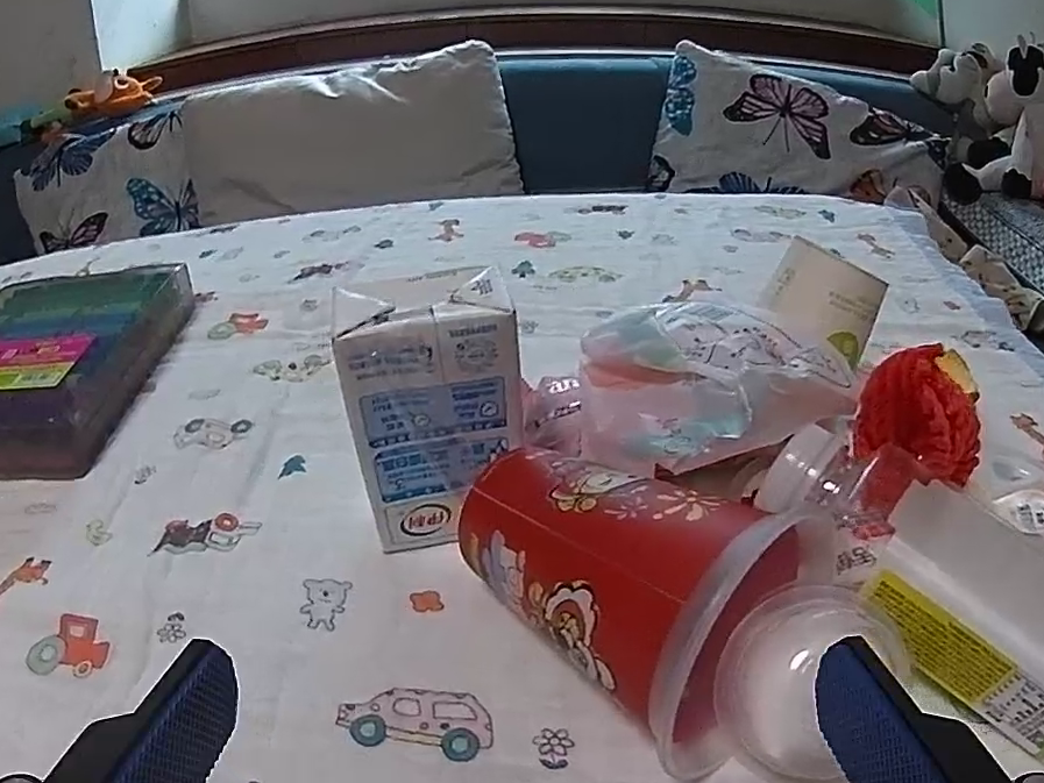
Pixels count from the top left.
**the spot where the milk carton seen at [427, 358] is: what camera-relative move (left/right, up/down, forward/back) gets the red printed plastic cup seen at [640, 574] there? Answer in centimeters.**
6.5 left, then 6.5 up, then 4.8 forward

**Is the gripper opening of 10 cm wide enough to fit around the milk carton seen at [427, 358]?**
yep

